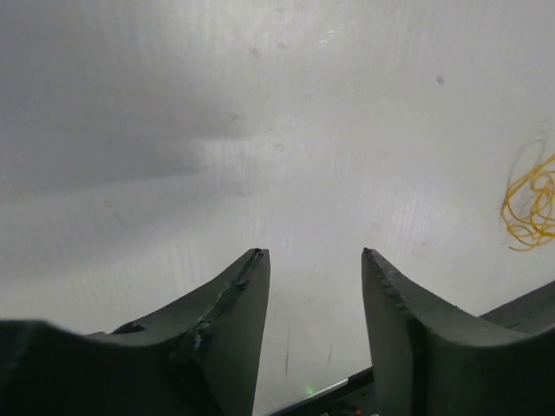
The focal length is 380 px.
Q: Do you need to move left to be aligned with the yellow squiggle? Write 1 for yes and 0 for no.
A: 0
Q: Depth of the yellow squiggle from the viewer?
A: It's roughly 0.396 m from the lens.
